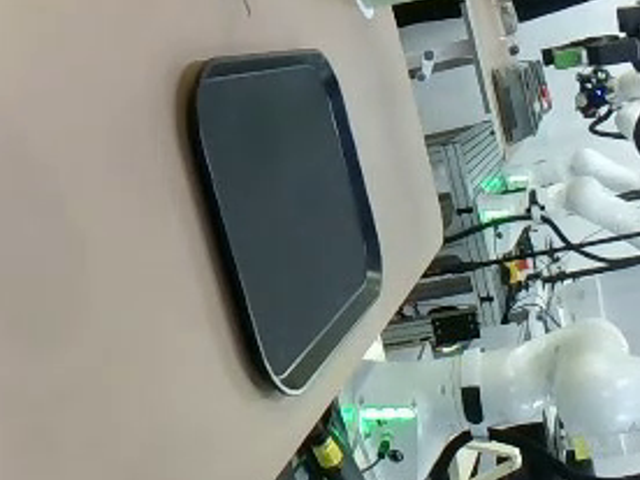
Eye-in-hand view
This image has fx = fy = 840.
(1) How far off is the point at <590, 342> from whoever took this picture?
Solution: 1065 mm.
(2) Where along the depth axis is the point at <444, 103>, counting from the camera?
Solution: 3132 mm.
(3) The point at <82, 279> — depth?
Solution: 437 mm.
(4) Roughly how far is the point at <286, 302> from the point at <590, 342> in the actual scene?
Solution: 556 mm.
